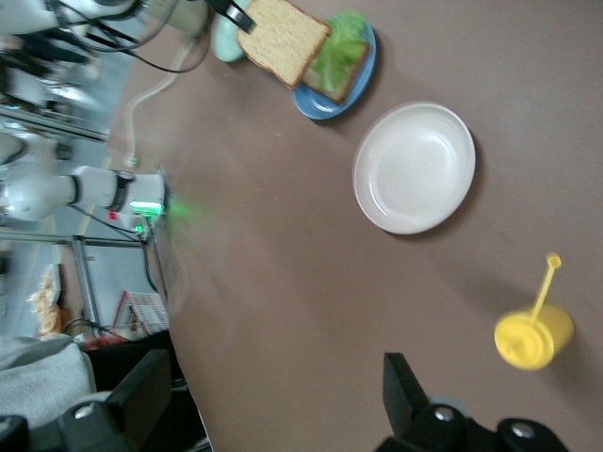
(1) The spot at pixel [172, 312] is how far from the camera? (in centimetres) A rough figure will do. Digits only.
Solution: 106
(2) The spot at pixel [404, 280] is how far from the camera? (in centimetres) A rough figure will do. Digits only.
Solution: 56
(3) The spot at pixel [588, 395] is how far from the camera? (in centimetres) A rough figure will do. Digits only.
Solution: 40
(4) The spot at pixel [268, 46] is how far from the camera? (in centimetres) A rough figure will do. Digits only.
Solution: 65
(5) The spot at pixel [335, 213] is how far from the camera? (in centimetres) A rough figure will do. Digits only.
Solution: 67
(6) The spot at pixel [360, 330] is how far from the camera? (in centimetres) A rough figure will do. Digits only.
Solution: 61
